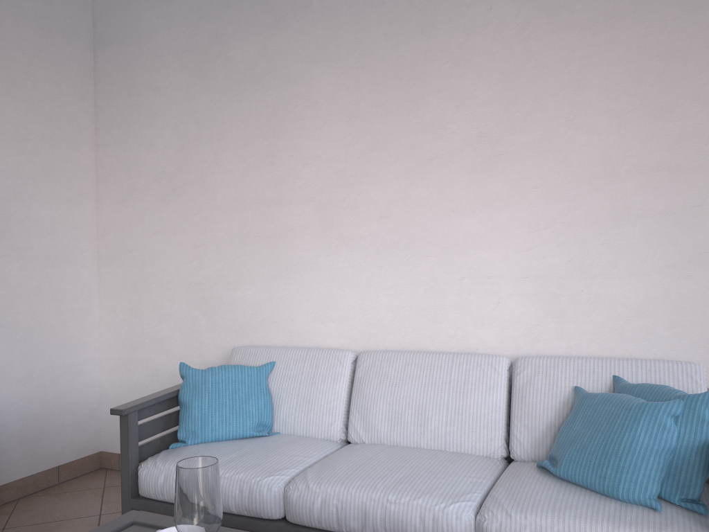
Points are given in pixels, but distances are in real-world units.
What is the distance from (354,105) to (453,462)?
1647mm

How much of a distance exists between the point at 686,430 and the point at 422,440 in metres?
0.95

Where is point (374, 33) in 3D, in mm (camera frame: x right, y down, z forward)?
(91, -1075, 2841)

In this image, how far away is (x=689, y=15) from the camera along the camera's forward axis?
90.3 inches

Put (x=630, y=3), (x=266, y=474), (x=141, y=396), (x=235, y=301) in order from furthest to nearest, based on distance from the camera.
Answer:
(x=141, y=396) → (x=235, y=301) → (x=630, y=3) → (x=266, y=474)

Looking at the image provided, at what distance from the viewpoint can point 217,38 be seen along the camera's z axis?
3225mm

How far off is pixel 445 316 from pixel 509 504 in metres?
0.99

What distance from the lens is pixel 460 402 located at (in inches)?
93.9

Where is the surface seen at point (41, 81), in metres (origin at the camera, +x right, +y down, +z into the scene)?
(-1.68, -0.99, 3.29)

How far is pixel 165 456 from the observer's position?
243 cm

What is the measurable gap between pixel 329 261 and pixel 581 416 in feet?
4.46

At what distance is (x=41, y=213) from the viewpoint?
327cm

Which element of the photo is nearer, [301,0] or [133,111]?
[301,0]

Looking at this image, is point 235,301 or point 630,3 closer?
point 630,3

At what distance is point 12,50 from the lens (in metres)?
3.14

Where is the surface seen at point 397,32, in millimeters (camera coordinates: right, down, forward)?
(194, -1063, 2792)

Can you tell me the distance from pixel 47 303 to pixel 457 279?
218cm

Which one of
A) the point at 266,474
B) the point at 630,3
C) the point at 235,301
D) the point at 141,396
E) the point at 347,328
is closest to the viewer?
the point at 266,474

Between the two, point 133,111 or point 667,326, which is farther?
point 133,111

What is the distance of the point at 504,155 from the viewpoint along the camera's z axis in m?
2.59

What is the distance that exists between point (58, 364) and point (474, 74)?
2615mm

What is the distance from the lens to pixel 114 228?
11.6 ft

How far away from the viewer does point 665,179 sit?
2.33 metres
